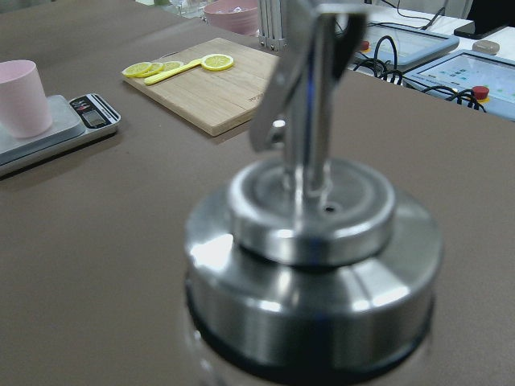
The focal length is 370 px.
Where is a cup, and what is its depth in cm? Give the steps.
Location: (26, 117)
Opposite edges: (26, 60), (26, 137)
Size in the image = 137 - 60 = 77 px
True size ~ 10.2 cm
Depth = focal length * true size / size in the image = 370 * 10.2 / 77 = 49.0 cm
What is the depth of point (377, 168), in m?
0.434
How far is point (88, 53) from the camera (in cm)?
89.7
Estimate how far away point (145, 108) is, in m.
0.625
